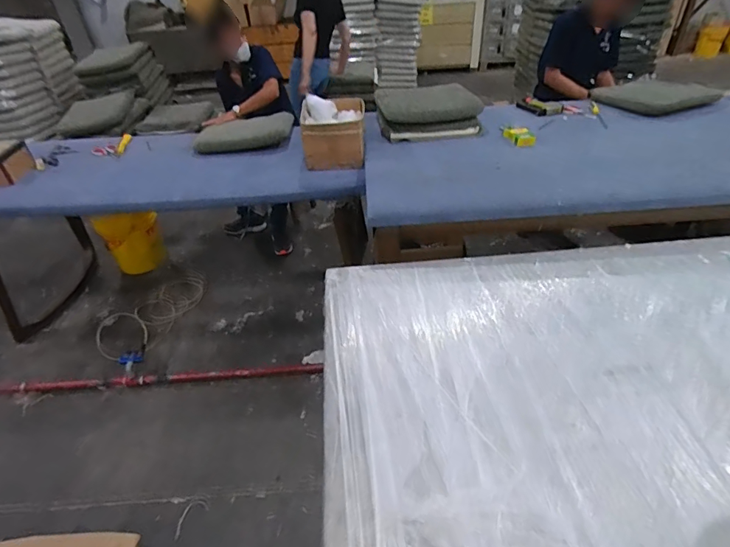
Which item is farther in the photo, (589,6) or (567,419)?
(589,6)

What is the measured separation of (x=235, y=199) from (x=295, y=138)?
519 mm

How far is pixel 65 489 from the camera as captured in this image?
1501mm

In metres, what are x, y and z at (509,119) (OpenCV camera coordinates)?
(0.646, -0.689, 1.943)

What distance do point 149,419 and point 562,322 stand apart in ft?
5.146

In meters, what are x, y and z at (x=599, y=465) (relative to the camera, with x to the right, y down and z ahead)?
(0.459, 0.377, 0.850)

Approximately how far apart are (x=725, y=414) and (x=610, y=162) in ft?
3.401

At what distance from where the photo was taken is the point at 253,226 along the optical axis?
8.831 ft

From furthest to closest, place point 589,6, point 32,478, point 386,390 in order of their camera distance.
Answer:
point 589,6 → point 32,478 → point 386,390

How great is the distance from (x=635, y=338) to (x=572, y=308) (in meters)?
0.164

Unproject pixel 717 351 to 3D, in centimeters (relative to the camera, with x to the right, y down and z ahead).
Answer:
(84.1, 18.5, 103.2)

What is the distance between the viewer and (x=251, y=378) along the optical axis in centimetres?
187.0

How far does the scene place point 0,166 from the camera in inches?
74.48

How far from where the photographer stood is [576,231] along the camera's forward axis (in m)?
2.572

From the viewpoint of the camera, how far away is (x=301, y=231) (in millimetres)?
2744

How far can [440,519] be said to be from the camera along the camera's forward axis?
77.8cm

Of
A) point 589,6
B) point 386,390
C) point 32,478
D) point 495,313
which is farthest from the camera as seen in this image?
point 589,6

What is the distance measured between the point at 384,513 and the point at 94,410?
1.534 m

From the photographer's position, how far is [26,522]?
4.575 feet

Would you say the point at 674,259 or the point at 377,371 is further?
the point at 674,259

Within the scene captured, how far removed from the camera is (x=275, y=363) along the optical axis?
1965 millimetres

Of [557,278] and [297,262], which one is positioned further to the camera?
[297,262]

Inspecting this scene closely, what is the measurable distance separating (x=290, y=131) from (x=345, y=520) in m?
1.730
